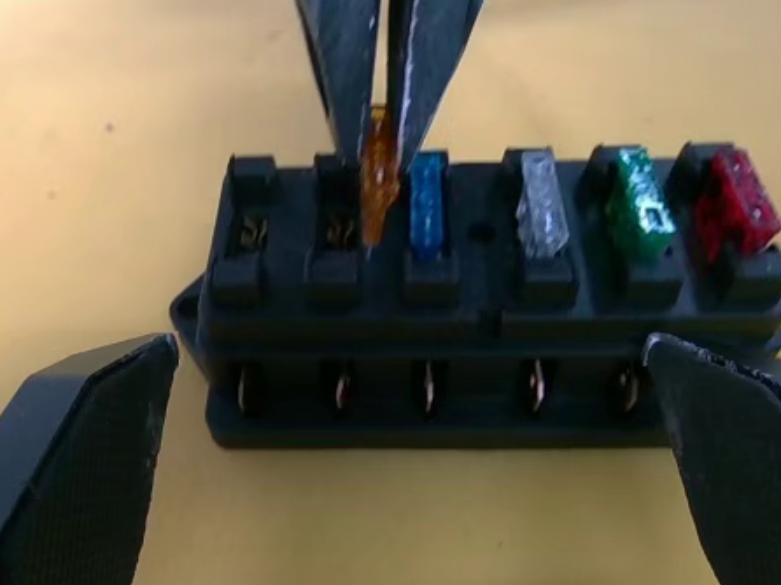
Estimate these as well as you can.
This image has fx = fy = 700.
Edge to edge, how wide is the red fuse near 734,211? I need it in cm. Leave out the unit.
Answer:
1.2
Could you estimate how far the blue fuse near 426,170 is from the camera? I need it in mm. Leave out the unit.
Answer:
112
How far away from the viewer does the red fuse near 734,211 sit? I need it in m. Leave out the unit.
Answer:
0.107
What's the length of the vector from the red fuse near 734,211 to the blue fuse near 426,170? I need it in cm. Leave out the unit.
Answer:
4.9
